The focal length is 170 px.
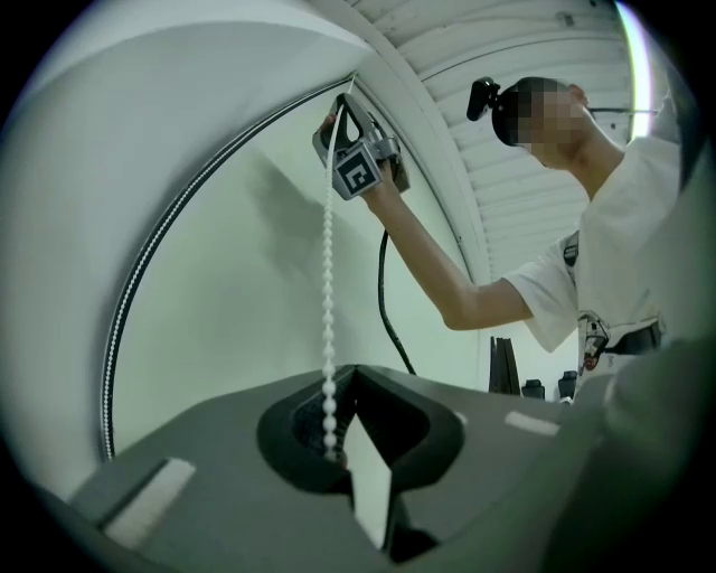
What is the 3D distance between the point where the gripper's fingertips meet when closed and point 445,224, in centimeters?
151.1

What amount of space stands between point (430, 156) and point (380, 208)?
1.108 meters

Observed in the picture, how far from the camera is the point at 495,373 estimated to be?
1926mm

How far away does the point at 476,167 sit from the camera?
1.099m

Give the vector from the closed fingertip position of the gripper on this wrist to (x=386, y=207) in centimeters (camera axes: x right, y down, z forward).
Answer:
(4.2, -18.2, 15.3)

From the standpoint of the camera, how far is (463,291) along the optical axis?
0.882ft

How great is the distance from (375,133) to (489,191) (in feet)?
5.669

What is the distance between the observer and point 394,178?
10.81 inches

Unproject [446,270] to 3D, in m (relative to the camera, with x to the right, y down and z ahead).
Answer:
(0.154, -0.026, 0.266)

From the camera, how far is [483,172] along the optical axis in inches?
43.78

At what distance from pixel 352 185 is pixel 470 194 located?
162.0 cm

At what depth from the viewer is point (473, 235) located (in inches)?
59.65

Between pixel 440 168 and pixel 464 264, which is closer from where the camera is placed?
pixel 440 168

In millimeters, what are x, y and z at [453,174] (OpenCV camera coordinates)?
(729, -839, 1032)

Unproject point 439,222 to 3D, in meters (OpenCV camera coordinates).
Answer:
(0.601, -0.461, 1.116)

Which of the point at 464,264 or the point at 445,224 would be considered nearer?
the point at 445,224

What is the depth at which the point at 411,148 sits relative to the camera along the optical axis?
2.898ft

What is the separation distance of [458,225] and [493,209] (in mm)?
508

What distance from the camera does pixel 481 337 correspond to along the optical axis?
2243 millimetres

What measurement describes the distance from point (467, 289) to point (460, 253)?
1.719 metres

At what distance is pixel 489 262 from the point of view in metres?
2.071

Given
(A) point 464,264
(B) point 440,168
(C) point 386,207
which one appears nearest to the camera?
(C) point 386,207

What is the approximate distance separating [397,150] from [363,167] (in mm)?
76

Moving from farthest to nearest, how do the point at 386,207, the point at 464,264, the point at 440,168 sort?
the point at 464,264
the point at 440,168
the point at 386,207
